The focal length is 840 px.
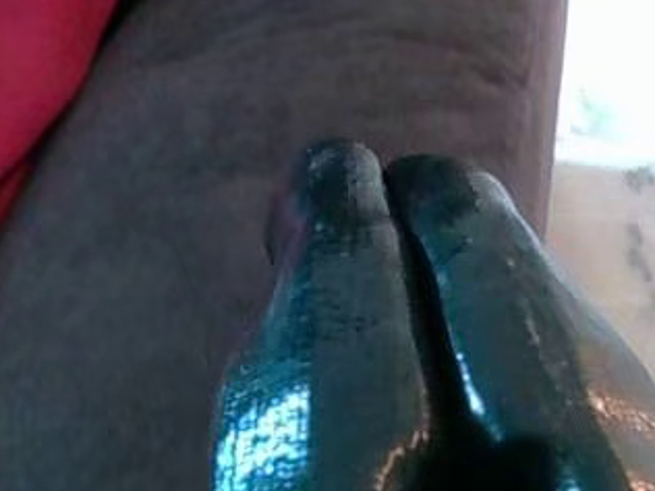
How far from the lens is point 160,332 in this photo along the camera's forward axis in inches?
10.27

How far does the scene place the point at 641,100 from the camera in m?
1.000

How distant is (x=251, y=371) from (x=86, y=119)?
341 millimetres

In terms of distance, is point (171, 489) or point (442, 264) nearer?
point (442, 264)

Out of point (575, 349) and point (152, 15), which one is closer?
point (575, 349)

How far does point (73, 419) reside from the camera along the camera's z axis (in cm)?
25.1

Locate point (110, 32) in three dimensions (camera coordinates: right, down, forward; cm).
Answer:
(-12.2, -12.0, 45.9)

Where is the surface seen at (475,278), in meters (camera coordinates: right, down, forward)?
(0.012, 0.003, 0.066)

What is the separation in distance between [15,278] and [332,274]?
10.87 inches

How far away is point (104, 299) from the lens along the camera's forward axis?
278mm

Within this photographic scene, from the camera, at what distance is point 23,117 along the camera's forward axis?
1.240 ft

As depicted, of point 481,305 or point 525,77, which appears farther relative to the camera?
point 525,77

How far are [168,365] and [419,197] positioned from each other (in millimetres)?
188

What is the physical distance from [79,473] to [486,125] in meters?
0.195

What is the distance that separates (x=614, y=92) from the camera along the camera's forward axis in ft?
3.341

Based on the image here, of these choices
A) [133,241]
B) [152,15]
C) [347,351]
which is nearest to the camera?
[347,351]

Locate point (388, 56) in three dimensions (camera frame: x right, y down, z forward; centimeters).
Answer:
(2.4, -7.6, 33.1)

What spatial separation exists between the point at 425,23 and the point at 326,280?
0.302 m

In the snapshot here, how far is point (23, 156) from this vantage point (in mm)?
376

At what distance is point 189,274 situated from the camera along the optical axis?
0.272 meters

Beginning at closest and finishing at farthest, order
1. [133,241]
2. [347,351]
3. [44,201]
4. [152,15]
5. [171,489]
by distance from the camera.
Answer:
[347,351], [171,489], [133,241], [44,201], [152,15]

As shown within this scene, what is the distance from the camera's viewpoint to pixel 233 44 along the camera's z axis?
1.171 ft
